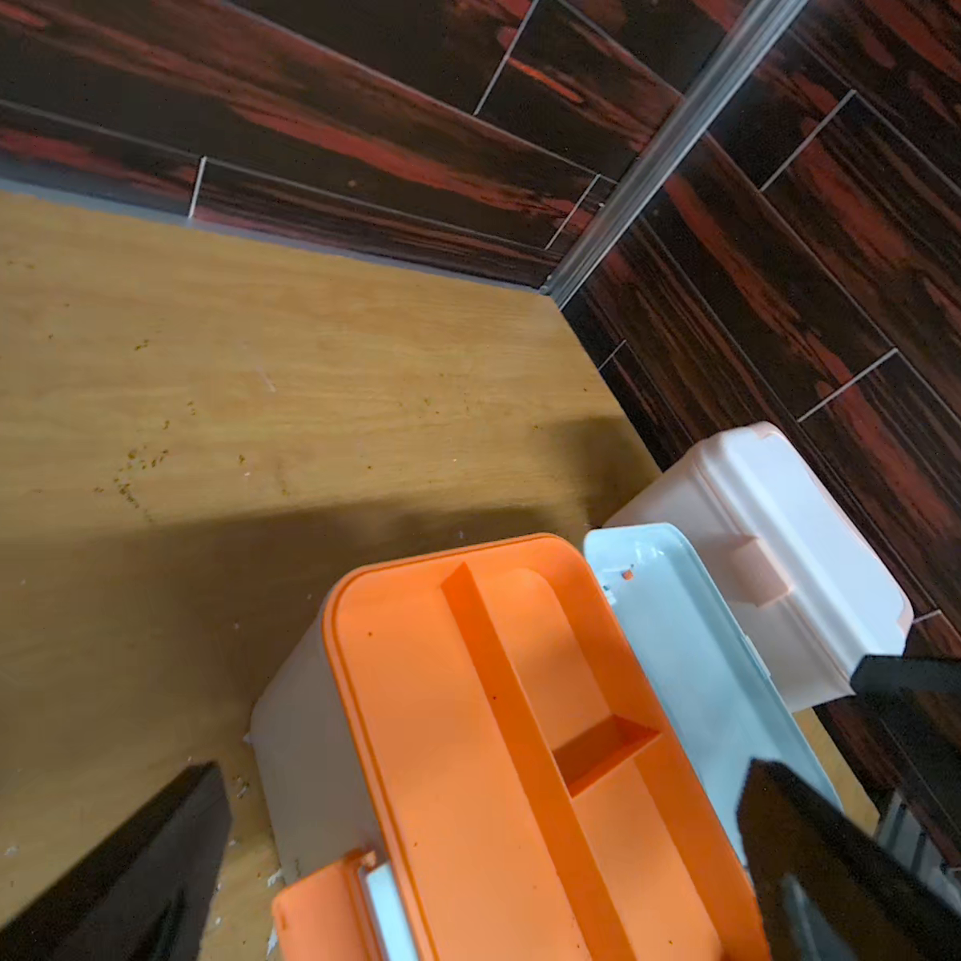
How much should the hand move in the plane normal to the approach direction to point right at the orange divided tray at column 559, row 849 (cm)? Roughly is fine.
Right 3 centimeters and down 13 centimeters.
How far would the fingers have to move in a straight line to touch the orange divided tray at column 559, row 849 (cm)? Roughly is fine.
15 centimeters.
